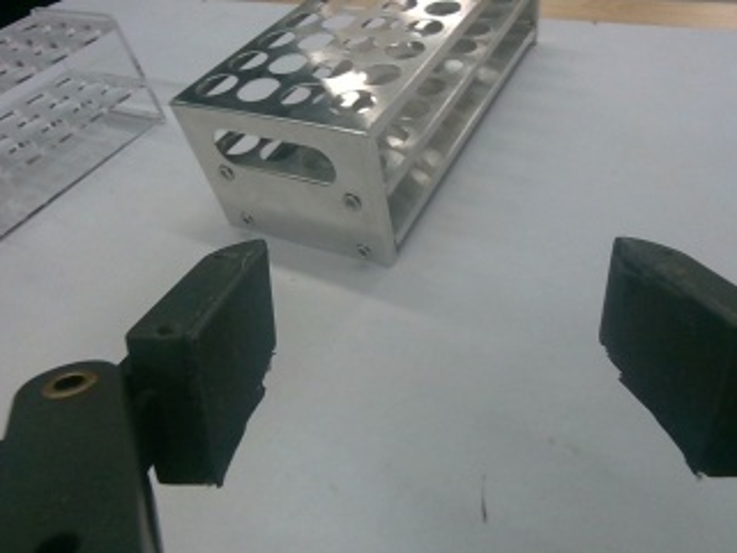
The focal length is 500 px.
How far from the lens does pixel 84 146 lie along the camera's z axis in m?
0.34

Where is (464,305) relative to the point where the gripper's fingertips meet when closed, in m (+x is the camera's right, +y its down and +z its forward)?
(0.025, 0.006, 0.105)

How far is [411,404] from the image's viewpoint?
189 millimetres

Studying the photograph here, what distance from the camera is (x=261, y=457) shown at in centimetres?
18.6

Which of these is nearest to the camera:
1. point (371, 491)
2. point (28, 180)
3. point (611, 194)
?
point (371, 491)

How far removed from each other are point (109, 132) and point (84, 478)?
36.5cm

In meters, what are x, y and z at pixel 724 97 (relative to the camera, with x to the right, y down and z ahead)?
(0.215, -0.108, 0.286)

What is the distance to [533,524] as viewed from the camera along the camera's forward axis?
6.05 inches

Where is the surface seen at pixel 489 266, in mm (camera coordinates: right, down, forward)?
(56, -5, 228)

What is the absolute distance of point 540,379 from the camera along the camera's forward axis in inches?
7.34

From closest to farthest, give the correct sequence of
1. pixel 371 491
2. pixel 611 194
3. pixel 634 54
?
pixel 371 491 < pixel 611 194 < pixel 634 54

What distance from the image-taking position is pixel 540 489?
0.525 feet

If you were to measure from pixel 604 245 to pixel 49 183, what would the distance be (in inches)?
12.84

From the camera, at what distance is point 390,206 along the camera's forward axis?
23.2cm

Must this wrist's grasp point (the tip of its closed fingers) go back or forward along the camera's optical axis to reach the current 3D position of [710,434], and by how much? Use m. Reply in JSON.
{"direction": "back", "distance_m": 0.042}

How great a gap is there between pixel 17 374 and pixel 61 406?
0.21 m

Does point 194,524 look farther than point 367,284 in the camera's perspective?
No

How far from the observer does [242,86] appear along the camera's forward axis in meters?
0.23

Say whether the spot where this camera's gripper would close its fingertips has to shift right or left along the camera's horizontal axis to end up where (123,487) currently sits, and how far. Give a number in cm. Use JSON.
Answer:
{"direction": "left", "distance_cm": 4.1}

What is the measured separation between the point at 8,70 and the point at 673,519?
1.276 feet

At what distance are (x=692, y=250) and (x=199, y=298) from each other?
219 millimetres

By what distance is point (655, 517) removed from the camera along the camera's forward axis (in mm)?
148

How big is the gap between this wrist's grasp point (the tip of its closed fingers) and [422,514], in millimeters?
87

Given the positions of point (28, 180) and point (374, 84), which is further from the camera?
point (28, 180)

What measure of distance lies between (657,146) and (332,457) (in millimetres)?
237

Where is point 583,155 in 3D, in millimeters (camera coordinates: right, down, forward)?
(121, -68, 272)

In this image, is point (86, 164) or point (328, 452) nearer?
point (328, 452)
